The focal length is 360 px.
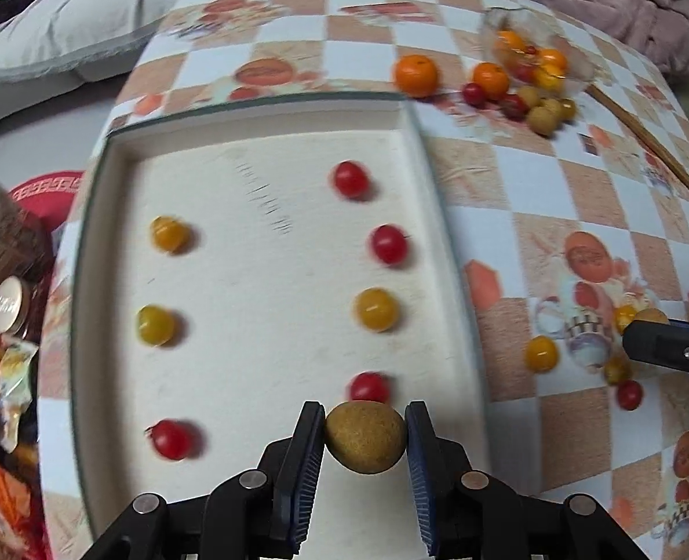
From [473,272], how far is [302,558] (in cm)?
19.5

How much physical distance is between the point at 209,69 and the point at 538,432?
0.38 metres

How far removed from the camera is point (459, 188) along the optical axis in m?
0.23

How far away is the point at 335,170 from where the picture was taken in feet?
0.68

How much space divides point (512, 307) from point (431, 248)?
0.06 meters

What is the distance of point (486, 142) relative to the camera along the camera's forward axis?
0.25 metres

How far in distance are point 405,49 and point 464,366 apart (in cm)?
29.2

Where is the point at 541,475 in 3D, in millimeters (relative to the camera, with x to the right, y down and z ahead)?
(120, 117, 169)

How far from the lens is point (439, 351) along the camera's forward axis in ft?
0.62

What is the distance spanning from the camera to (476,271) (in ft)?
0.69

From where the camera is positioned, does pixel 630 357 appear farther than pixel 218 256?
No

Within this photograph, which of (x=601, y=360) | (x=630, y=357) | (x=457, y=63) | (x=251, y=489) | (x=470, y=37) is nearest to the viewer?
(x=251, y=489)

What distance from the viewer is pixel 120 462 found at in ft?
0.51

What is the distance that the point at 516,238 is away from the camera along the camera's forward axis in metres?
0.22

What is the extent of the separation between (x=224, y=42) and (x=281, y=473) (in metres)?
0.36

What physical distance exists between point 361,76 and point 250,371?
0.25m

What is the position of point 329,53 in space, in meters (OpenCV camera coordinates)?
(-0.016, -0.207, 0.278)

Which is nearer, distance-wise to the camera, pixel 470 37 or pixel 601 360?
pixel 601 360

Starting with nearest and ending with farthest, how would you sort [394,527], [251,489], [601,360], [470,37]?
[251,489], [394,527], [601,360], [470,37]

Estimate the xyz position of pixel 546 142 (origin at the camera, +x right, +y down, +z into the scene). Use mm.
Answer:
(173, -126, 261)

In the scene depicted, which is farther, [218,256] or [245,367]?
[218,256]

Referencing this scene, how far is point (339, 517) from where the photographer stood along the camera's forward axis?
15.6cm

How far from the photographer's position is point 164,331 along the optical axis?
0.559 ft
